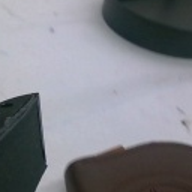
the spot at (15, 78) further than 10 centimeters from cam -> yes
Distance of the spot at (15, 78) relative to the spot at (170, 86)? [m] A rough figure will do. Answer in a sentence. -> The distance separating the spot at (170, 86) and the spot at (15, 78) is roughly 0.12 meters.
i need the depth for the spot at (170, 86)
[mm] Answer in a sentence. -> The range from the camera to the spot at (170, 86) is 270 millimeters.
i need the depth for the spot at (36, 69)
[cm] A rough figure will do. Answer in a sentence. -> In camera coordinates, the spot at (36, 69) has a depth of 26 centimeters.
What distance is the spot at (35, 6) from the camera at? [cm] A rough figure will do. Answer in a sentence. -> The camera is separated from the spot at (35, 6) by 35 centimeters.
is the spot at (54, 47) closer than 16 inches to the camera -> yes
